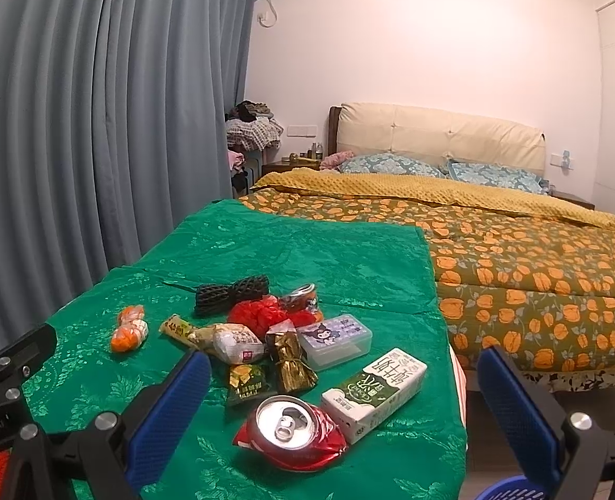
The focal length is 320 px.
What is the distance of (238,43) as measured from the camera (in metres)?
2.33

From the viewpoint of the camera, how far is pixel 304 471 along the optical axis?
0.776 ft

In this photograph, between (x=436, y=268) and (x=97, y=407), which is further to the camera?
(x=436, y=268)

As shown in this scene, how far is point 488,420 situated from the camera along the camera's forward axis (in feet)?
2.41

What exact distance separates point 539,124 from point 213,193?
8.396ft

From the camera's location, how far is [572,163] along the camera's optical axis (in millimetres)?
1958

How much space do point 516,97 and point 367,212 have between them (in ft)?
6.62

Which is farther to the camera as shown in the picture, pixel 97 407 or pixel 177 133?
pixel 177 133

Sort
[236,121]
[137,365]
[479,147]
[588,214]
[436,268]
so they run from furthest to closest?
1. [236,121]
2. [479,147]
3. [588,214]
4. [436,268]
5. [137,365]

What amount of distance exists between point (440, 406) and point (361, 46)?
8.749 ft

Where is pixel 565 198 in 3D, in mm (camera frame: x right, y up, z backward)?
(1972, 433, -1885)

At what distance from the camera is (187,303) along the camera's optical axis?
20.54 inches

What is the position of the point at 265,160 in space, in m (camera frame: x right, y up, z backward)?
(-0.362, 0.749, -2.631)

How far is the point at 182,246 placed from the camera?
0.77 meters

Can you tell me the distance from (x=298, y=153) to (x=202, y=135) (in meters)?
1.00

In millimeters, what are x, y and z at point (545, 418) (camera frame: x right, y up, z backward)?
(63, -45, -60)

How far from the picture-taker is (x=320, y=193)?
1.31 metres

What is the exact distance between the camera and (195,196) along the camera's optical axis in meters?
1.97

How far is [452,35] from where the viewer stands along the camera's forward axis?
1.96m

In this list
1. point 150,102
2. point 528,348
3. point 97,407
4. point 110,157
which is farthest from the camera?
point 150,102

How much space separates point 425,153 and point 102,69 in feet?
6.99

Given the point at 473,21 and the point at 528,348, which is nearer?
the point at 528,348

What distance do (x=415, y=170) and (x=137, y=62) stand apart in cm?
181.6
